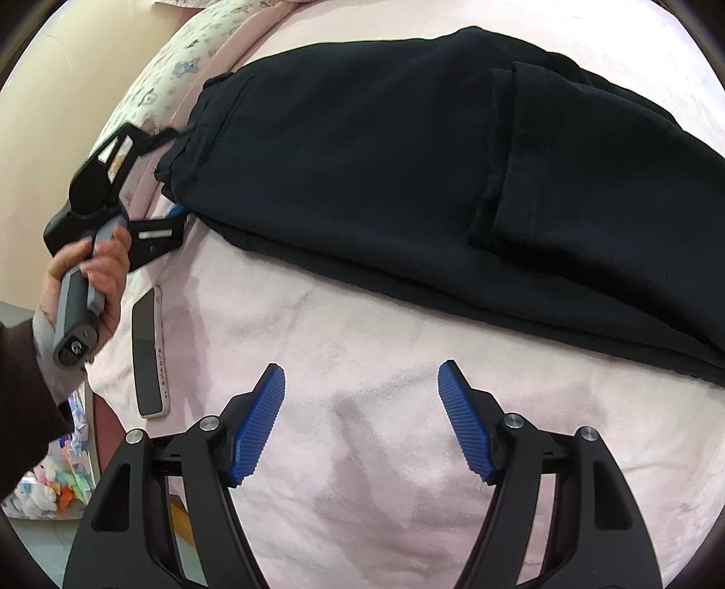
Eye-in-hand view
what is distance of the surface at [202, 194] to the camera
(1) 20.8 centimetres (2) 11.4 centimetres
1
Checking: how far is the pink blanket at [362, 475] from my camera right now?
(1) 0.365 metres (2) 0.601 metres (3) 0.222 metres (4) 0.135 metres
4
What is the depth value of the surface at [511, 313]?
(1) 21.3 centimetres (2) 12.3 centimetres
2
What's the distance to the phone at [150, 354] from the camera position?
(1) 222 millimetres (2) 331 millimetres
1
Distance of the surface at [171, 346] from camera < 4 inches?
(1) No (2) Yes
1
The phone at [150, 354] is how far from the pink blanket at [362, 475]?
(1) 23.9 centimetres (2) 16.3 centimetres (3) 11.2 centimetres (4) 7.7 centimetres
1
